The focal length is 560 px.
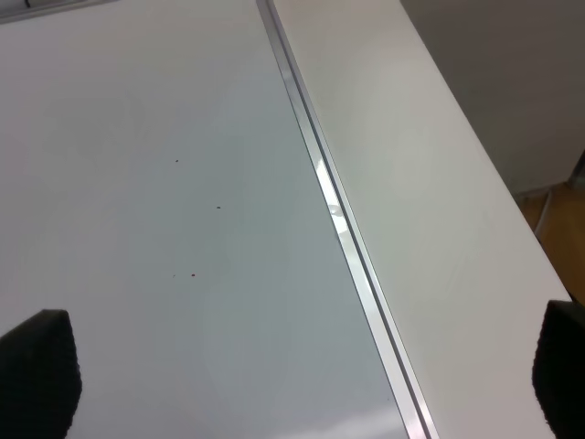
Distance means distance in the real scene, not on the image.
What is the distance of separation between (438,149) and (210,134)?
203 millimetres

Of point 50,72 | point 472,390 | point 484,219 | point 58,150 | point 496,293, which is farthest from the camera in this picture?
point 50,72

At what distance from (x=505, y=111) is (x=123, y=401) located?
2.871 ft

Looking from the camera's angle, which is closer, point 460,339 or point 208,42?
point 460,339

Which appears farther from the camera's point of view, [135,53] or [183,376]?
[135,53]

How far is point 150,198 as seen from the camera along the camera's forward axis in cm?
46.0

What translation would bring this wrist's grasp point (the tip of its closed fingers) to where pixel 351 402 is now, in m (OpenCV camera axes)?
(0.033, 0.085, 0.233)

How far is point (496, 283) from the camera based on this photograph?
15.93 inches

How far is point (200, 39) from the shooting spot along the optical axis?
59.1 cm

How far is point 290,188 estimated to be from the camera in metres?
0.463

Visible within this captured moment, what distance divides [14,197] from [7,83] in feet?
0.507

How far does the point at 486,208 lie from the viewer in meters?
0.447

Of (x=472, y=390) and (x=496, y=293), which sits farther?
(x=496, y=293)

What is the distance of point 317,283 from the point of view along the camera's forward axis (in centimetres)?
40.7

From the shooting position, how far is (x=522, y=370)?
1.195 ft

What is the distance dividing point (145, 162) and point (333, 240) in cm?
18.0

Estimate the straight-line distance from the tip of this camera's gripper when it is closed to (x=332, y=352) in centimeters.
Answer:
26.1

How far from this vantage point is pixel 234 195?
18.12 inches

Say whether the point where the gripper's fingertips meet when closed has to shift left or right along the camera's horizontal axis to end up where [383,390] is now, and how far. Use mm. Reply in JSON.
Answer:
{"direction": "right", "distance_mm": 54}

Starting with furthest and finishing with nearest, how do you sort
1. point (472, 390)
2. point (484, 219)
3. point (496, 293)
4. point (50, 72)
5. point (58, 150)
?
point (50, 72) → point (58, 150) → point (484, 219) → point (496, 293) → point (472, 390)

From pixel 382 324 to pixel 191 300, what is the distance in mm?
136

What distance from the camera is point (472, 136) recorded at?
496 millimetres

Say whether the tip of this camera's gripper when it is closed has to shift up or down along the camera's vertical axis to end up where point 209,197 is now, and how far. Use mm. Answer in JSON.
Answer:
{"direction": "up", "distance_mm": 49}

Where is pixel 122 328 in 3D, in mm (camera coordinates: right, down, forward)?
(-119, 75, 388)

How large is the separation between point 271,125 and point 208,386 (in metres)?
0.246

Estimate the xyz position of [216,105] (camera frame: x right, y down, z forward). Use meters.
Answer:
(-0.074, -0.108, 0.528)

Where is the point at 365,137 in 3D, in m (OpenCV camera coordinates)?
(0.063, -0.074, 0.499)
